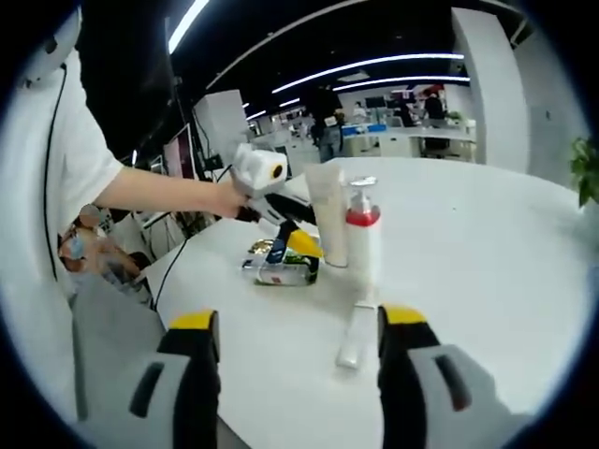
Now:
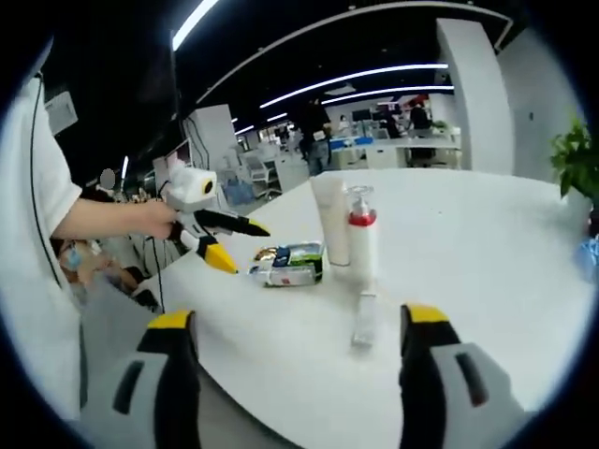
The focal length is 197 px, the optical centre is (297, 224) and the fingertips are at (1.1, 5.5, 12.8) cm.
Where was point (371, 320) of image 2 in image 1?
[364, 335]
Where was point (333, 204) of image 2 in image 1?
[330, 197]
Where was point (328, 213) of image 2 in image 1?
[325, 207]
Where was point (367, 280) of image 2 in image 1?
[365, 284]
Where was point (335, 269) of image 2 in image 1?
[331, 270]
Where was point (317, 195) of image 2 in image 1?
[311, 187]
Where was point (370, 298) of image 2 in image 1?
[366, 311]
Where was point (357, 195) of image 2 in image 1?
[357, 189]
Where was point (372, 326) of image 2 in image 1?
[365, 343]
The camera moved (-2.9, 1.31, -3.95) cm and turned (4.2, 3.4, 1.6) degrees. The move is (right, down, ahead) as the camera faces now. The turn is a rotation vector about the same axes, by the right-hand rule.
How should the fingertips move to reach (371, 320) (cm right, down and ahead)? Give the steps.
In image 1: (364, 335)
Lens distortion: too large to triangulate
Depth by eye: about 21.7 cm
Right of the camera: about 9.4 cm
Down from the camera: about 12.3 cm
From the fingertips = (right, down, depth) - fingertips = (9.4, 12.3, 21.7) - (1.1, 5.5, 12.8) = (8.3, 6.8, 8.9) cm
Would the fingertips close on that exact spot? no
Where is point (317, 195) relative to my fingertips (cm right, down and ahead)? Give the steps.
In image 1: (311, 187)
Lens distortion: small
Without the rotation = (311, 187) rotated by (-4.2, -3.4, -1.6) degrees = (298, 202)
Disparity in x = 298 - 317 = -19 px
Pixels from centre = 298 - 297 = 1 px
Depth = (focal length * move right - pixels from centre * move ahead) / disparity = (197 * (-2.9) - 1 * (-3.95)) / (-19) = (-571.3 - (-3.95)) / (-19) = -567.35 / (-19) = 29.9 cm
Right of the camera = (x - centre x) * depth / focal length = (317 - 297) * 29.9 / 197 = 3.0 cm
Down from the camera = (y - centre y) * depth / focal length = (195 - 224) * 29.9 / 197 = -4.4 cm
From the fingertips = (right, down, depth) - fingertips = (3.0, -4.4, 29.9) - (1.1, 5.5, 12.8) = (1.9, -9.9, 17.1) cm
Would the fingertips close on that exact spot? no
